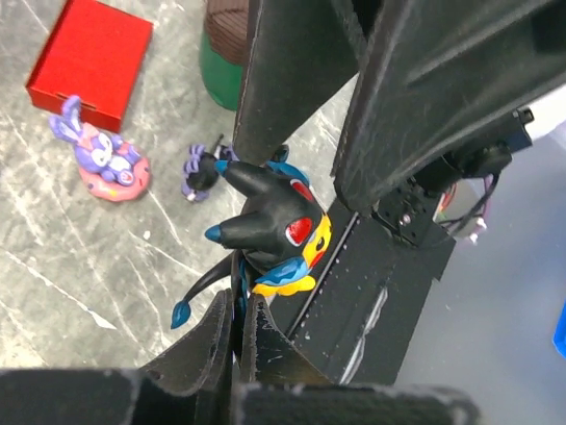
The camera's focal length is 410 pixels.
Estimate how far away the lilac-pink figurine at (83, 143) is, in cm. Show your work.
Actual size ≈ 9.6 cm
Opposite edges: (54, 116), (139, 195)
Size in pixels = √((139 - 54)² + (195 - 116)²) = 116 px
Distance = focal length · actual size / size in pixels = 410 · 9.6 / 116 = 33.9 cm
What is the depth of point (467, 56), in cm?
10.5
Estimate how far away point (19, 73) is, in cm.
38.7
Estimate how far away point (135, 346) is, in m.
0.347
